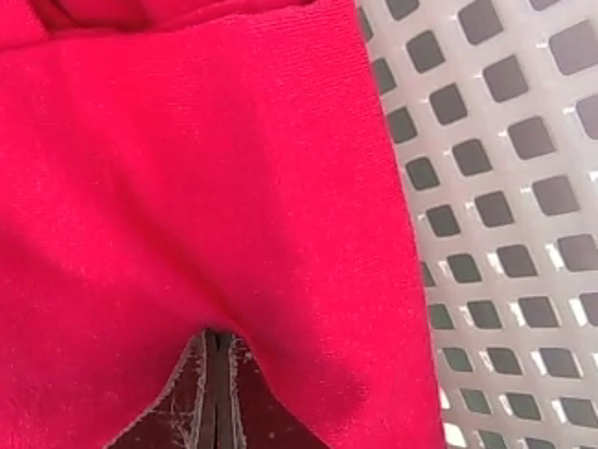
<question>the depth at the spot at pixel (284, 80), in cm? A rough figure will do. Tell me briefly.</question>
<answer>In camera coordinates, the spot at pixel (284, 80) has a depth of 14 cm.</answer>
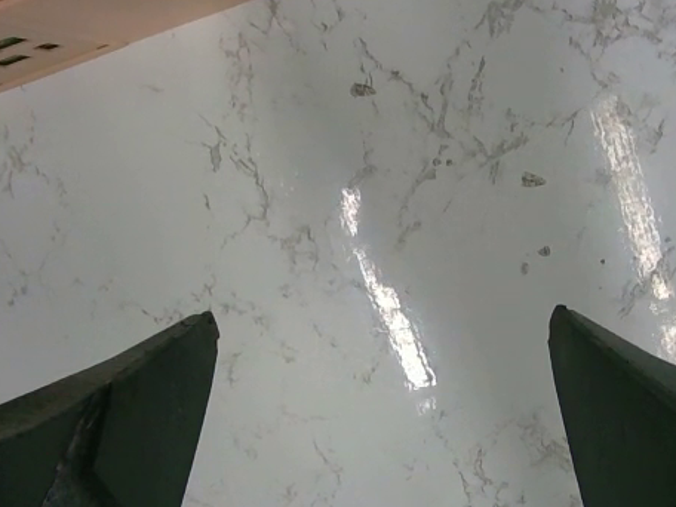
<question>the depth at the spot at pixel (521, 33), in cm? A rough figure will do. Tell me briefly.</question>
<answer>In camera coordinates, the spot at pixel (521, 33) has a depth of 24 cm.</answer>
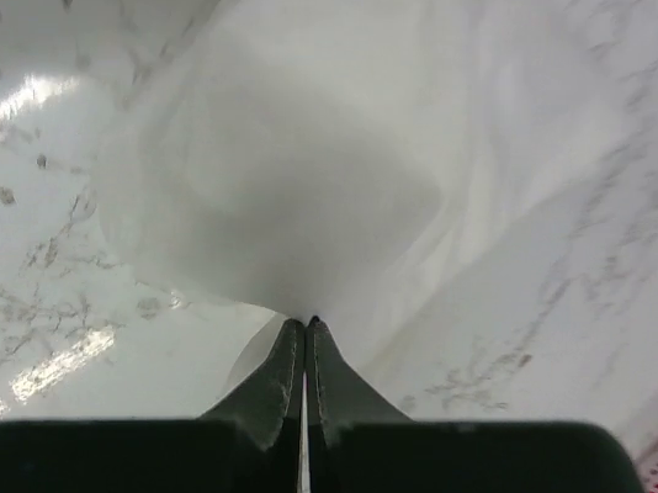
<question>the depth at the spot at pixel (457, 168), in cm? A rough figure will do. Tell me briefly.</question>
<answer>In camera coordinates, the spot at pixel (457, 168) has a depth of 33 cm.</answer>
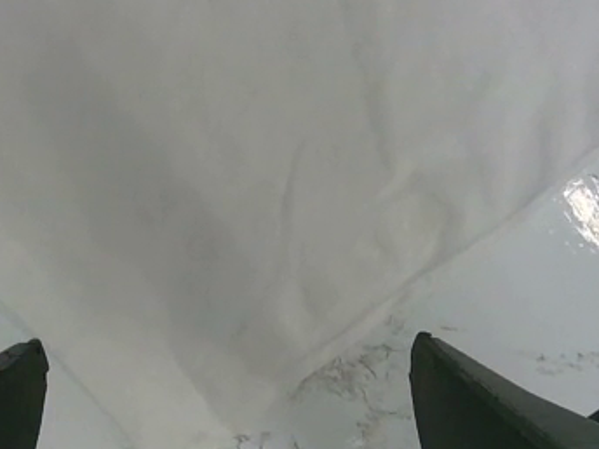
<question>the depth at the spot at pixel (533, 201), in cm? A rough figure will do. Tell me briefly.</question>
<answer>In camera coordinates, the spot at pixel (533, 201) has a depth of 24 cm.</answer>
